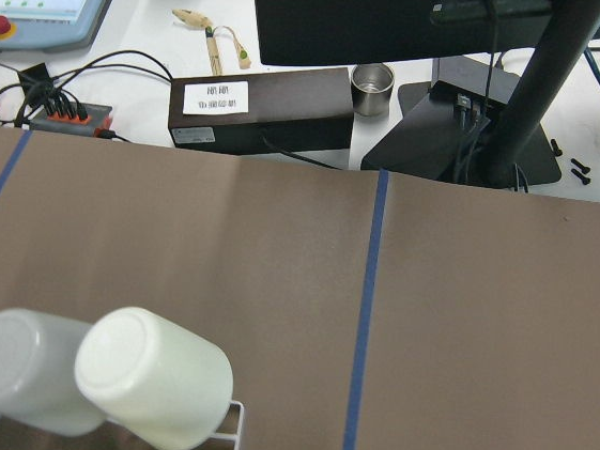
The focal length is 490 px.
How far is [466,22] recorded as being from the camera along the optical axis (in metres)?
0.497

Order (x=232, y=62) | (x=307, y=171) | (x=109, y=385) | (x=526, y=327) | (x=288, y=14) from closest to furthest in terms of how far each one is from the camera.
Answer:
1. (x=109, y=385)
2. (x=526, y=327)
3. (x=288, y=14)
4. (x=307, y=171)
5. (x=232, y=62)

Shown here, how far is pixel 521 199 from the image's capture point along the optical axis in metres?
0.498

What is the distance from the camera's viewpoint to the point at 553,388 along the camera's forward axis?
1.379ft

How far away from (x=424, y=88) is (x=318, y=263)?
0.348m

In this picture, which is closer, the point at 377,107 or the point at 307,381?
the point at 307,381

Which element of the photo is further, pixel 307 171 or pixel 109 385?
pixel 307 171

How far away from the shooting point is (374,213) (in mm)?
493

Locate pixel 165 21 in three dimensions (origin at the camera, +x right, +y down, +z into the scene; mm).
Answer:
(-212, -320, 766)

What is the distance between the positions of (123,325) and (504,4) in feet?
1.487

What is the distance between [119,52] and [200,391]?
23.52 inches

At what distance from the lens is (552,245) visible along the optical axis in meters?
0.476

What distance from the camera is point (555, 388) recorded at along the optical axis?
42.0 cm

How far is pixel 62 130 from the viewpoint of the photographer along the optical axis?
636 millimetres

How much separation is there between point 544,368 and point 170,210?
0.373 meters

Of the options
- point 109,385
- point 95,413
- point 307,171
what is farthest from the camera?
point 307,171

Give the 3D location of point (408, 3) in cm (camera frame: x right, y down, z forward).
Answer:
(10.3, -21.1, 46.9)

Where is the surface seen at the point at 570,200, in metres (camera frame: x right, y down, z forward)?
(0.267, -0.024, 0.496)

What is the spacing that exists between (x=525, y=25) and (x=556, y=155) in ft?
0.643

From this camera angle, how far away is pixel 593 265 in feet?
1.531

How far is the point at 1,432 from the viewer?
0.408m

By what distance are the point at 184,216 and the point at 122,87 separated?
1.046 ft
